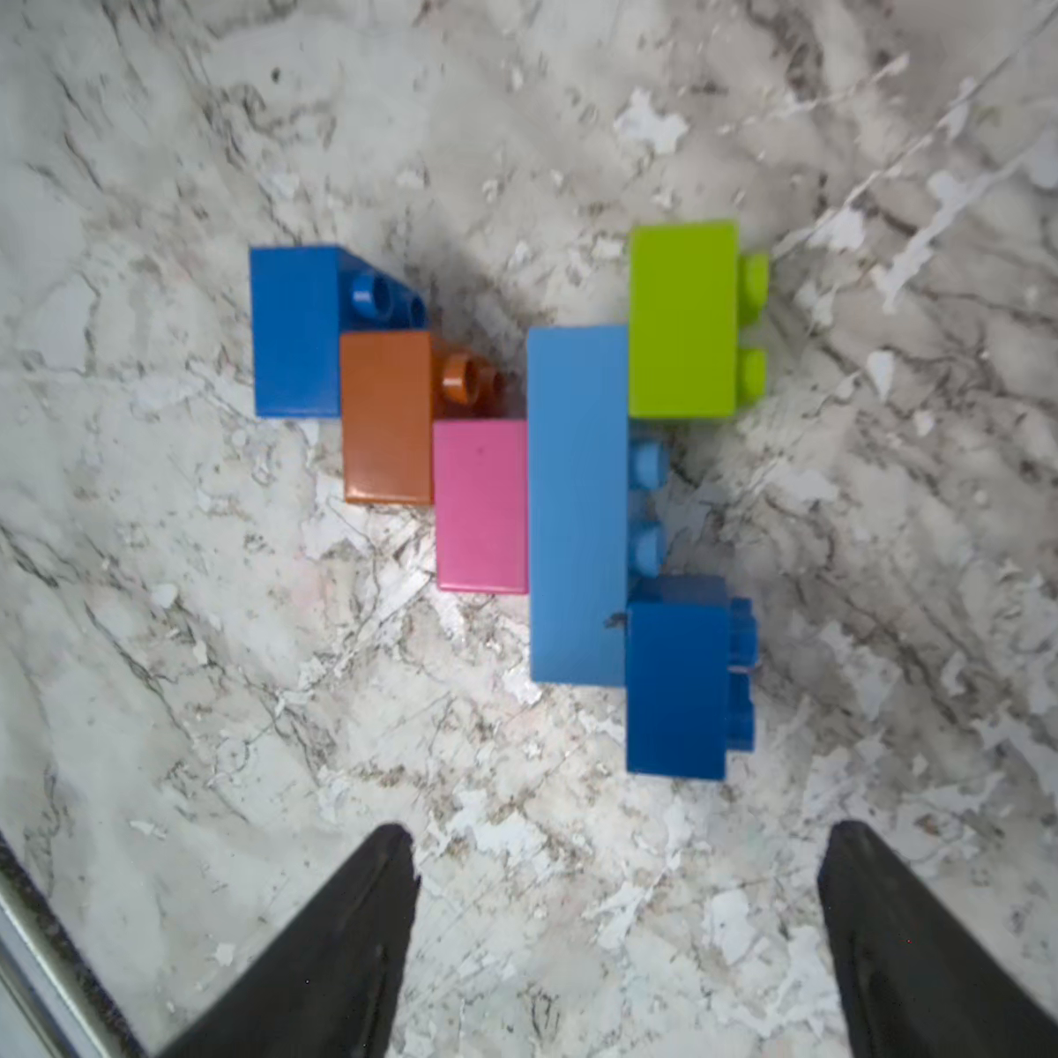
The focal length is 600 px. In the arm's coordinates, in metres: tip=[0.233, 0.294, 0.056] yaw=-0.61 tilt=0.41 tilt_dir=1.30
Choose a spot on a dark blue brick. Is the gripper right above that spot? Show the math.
Dark blue brick: at (674, 686)
Going straight down, the gripper lands at: (638, 730)
Error right in the picture: about 0.009 m
Error up in the picture: about 0.022 m
Picture right, in the arm's axes = (cos(yaw), sin(yaw)) = (cos(-0.61), sin(-0.61)) = (0.820, -0.573)
Picture up, in the arm's axes = (-sin(yaw), cos(yaw)) = (0.573, 0.820)
Move = error right * picture right + error up * picture up = 0.009 * (0.820, -0.573) + 0.022 * (0.573, 0.820) = (0.020, 0.013) m
Target = tip + move = (0.233, 0.294) + (0.020, 0.013) = (0.253, 0.307) m
Length of the move = sqrt(0.020^2 + 0.013^2) = 0.024 m
Lined up (within 0.02 m)? 0.024 >= 0.02, so no
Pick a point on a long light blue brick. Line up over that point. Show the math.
Long light blue brick: at (577, 585)
Going straight down, the gripper lands at: (638, 730)
Error right in the picture: about -0.009 m
Error up in the picture: about 0.039 m
Picture right, in the arm's axes = (cos(yaw), sin(yaw)) = (cos(-0.61), sin(-0.61)) = (0.820, -0.573)
Picture up, in the arm's axes = (-sin(yaw), cos(yaw)) = (0.573, 0.820)
Move = error right * picture right + error up * picture up = -0.009 * (0.820, -0.573) + 0.039 * (0.573, 0.820) = (0.015, 0.037) m
Target = tip + move = (0.233, 0.294) + (0.015, 0.037) = (0.248, 0.331) m
Length of the move = sqrt(0.015^2 + 0.037^2) = 0.040 m
Lined up before the move (within 0.02 m)? 0.040 >= 0.02, so no
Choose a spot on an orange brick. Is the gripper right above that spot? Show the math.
Orange brick: at (386, 417)
Going straight down, the gripper lands at: (638, 730)
Error right in the picture: about -0.047 m
Error up in the picture: about 0.069 m
Picture right, in the arm's axes = (cos(yaw), sin(yaw)) = (cos(-0.61), sin(-0.61)) = (0.820, -0.573)
Picture up, in the arm's axes = (-sin(yaw), cos(yaw)) = (0.573, 0.820)
Move = error right * picture right + error up * picture up = -0.047 * (0.820, -0.573) + 0.069 * (0.573, 0.820) = (0.001, 0.084) m
Target = tip + move = (0.233, 0.294) + (0.001, 0.084) = (0.234, 0.378) m
Length of the move = sqrt(0.001^2 + 0.084^2) = 0.084 m
Lined up (within 0.02 m)? 0.084 >= 0.02, so no
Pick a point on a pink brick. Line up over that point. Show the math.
Pink brick: at (483, 502)
Going straight down, the gripper lands at: (638, 730)
Error right in the picture: about -0.027 m
Error up in the picture: about 0.053 m
Picture right, in the arm's axes = (cos(yaw), sin(yaw)) = (cos(-0.61), sin(-0.61)) = (0.820, -0.573)
Picture up, in the arm's axes = (-sin(yaw), cos(yaw)) = (0.573, 0.820)
Move = error right * picture right + error up * picture up = -0.027 * (0.820, -0.573) + 0.053 * (0.573, 0.820) = (0.008, 0.059) m
Target = tip + move = (0.233, 0.294) + (0.008, 0.059) = (0.241, 0.353) m
Length of the move = sqrt(0.008^2 + 0.059^2) = 0.060 m
Lined up before the move (within 0.02 m)? 0.060 >= 0.02, so no
